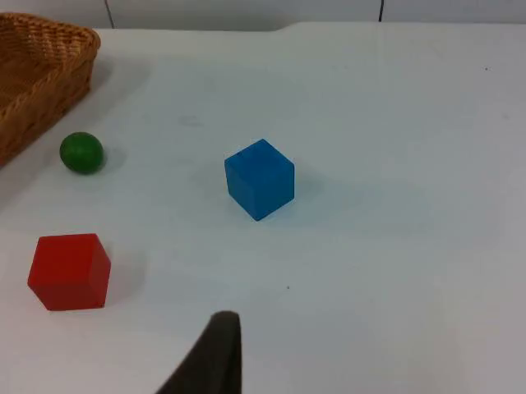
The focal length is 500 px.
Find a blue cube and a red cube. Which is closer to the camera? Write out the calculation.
Blue cube: pixel (260, 177), depth: about 46.6 cm
Red cube: pixel (70, 272), depth: about 40.9 cm
Depths: 40.9 < 46.6
Answer: red cube
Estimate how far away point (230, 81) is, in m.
0.65
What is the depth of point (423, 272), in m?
0.45
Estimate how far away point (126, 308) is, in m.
0.44
